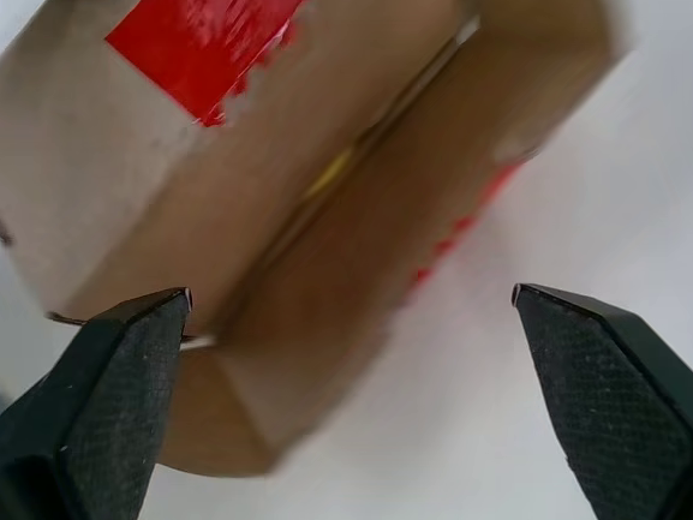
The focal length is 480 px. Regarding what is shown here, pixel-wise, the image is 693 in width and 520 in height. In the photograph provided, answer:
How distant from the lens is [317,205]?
0.175m

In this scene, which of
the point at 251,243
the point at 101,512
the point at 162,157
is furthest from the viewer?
the point at 251,243

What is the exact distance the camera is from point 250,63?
4.73 inches

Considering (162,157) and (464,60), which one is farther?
(464,60)

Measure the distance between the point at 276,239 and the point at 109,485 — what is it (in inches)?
4.56

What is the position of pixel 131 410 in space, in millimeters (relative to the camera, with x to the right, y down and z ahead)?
(-33, 23, 71)

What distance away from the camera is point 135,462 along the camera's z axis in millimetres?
72

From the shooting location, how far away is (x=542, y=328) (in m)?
0.095

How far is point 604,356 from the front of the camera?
0.073 metres

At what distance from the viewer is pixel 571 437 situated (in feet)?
0.273

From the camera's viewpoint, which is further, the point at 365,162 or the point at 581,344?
the point at 365,162

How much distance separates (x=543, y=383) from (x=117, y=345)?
78mm

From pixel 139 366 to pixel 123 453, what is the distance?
0.045 ft

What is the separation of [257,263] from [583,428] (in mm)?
121

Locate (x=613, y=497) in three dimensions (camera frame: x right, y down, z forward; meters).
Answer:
(0.040, 0.036, 0.071)

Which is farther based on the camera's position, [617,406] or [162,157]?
[162,157]

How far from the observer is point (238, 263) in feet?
0.538

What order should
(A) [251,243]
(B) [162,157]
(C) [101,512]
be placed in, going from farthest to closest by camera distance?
(A) [251,243]
(B) [162,157]
(C) [101,512]

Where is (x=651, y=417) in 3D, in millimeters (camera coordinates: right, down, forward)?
(41, 21, 64)

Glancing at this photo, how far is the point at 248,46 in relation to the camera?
0.120 meters

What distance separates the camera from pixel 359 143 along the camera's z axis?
17.3 cm
